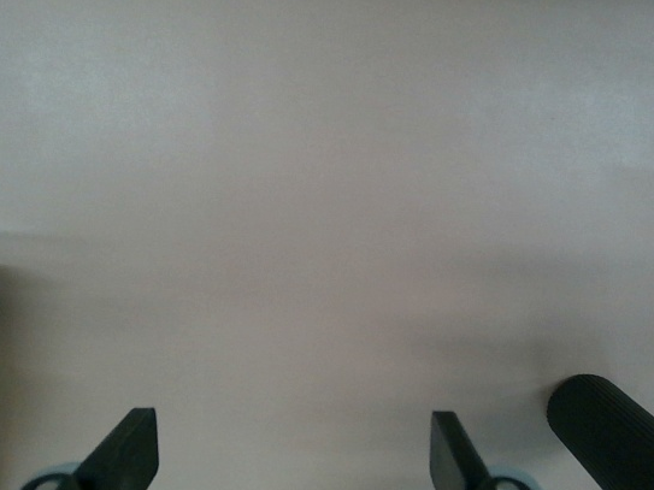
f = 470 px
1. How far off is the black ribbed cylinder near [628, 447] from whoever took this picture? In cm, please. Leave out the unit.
45.2
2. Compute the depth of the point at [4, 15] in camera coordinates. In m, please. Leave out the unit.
0.486
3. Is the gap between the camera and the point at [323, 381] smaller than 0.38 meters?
No
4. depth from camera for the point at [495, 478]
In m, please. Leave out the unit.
0.106
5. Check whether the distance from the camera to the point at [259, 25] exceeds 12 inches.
Yes
